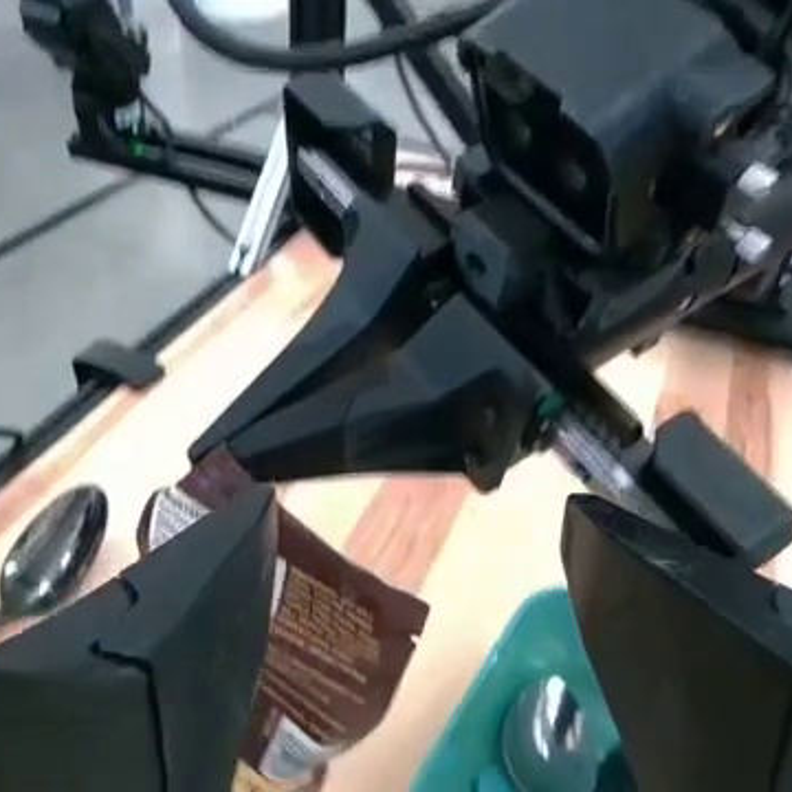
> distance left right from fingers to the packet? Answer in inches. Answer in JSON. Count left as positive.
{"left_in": 0.5}
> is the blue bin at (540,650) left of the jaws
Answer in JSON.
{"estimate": false}
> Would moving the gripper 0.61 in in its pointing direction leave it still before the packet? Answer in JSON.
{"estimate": true}
